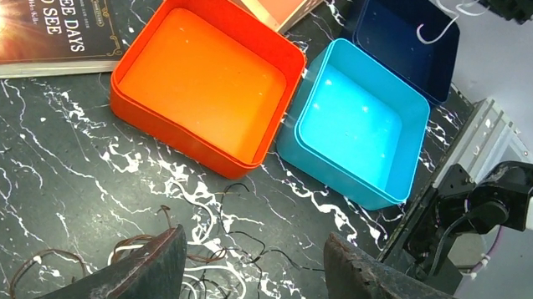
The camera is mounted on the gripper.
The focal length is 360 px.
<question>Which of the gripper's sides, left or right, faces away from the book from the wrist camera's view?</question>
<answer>right</answer>
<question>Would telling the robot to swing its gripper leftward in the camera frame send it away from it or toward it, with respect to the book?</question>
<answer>toward it</answer>
